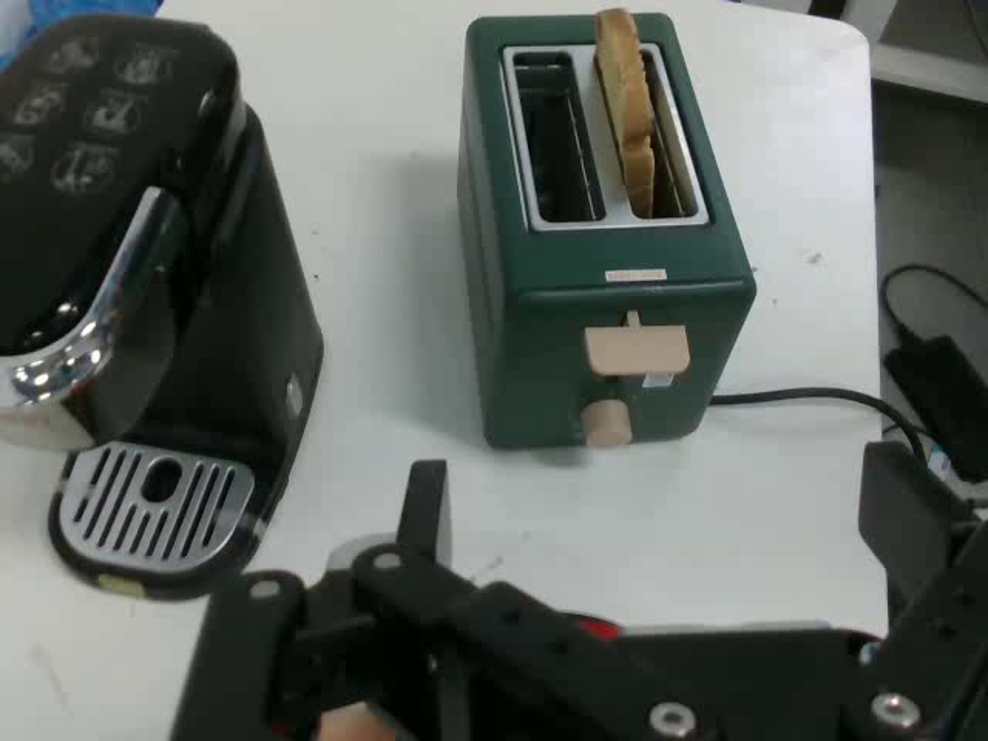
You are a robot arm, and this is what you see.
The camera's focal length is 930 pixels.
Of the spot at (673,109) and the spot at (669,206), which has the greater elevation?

spot at (673,109)

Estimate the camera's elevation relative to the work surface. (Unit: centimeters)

50.7

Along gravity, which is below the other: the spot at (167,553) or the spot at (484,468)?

spot at (484,468)

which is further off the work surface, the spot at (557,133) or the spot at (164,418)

spot at (557,133)

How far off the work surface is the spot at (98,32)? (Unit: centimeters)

24.9

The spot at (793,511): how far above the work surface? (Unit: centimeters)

0.0

